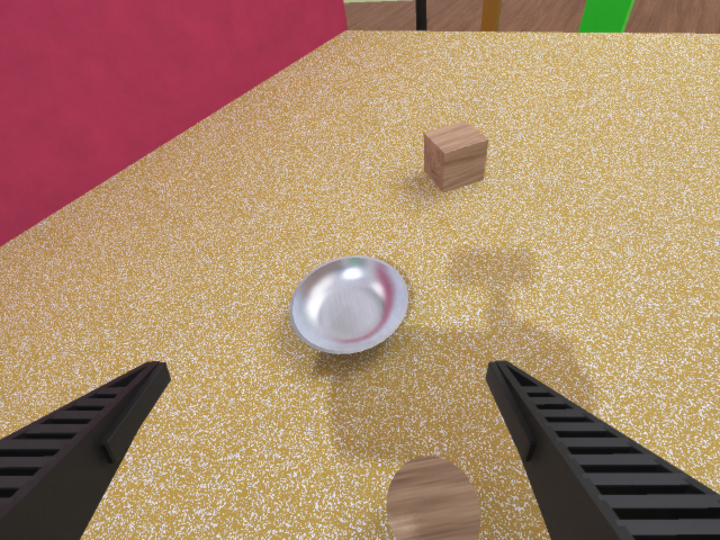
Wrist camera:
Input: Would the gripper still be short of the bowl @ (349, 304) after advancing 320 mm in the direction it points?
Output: no
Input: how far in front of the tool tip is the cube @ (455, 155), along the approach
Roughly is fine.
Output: 30 cm along the approach axis.
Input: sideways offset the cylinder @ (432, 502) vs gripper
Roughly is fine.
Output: Close to 5 cm right.
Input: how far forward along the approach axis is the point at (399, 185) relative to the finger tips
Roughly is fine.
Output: Estimated 34 cm.
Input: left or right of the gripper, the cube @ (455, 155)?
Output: Right, that's it.
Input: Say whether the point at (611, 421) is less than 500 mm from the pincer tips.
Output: yes
